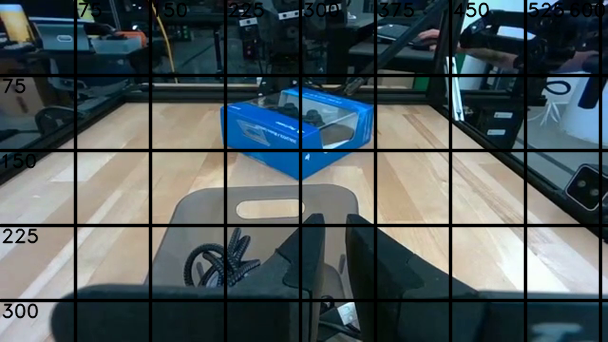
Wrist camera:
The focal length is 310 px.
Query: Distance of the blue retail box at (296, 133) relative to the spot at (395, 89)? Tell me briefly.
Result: My estimate is 48 centimetres.
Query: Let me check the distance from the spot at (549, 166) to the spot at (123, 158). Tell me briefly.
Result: Around 277 centimetres.
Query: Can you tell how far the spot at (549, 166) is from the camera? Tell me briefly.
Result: 228 centimetres.
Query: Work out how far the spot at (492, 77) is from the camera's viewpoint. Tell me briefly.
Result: Around 304 centimetres.
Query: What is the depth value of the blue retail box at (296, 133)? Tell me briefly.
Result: Roughly 41 centimetres.
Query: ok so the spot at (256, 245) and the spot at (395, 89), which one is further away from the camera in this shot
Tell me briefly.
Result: The spot at (395, 89) is further away.
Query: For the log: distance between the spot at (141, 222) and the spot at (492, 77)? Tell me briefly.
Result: Roughly 353 centimetres in a straight line.
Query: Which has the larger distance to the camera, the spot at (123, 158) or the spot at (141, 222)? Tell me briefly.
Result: The spot at (123, 158).
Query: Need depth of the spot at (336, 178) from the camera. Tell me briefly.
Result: Maybe 44 centimetres.
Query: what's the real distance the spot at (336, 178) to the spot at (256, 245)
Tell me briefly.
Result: About 19 centimetres, straight-line.
